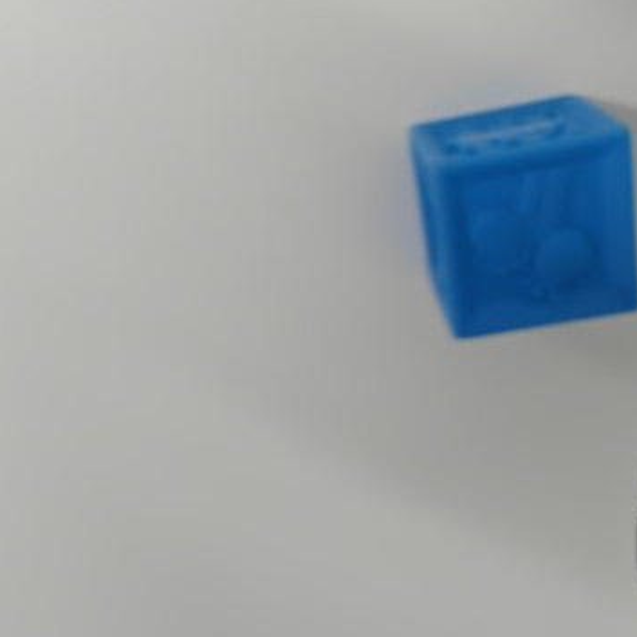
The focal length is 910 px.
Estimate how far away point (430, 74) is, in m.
0.29
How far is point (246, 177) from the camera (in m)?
0.30
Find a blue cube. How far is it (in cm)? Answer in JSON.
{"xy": [524, 184], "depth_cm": 25.5}
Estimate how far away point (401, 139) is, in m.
0.30
